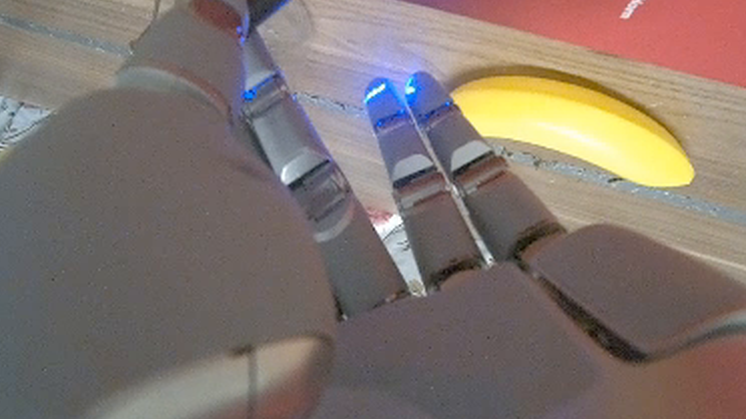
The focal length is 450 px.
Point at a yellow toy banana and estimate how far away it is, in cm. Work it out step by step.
Location: (576, 129)
Opposite edges: (458, 87), (688, 158)
Span in the image = sqrt((688 - 458)^2 + (158 - 87)^2) = 241 px
True span ≈ 14.0 cm
Depth = focal length * true span / span in the image = 450 * 14.0 / 241 = 26.1 cm
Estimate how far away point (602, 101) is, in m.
0.25
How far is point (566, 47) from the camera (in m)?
0.23
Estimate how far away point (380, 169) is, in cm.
47.5
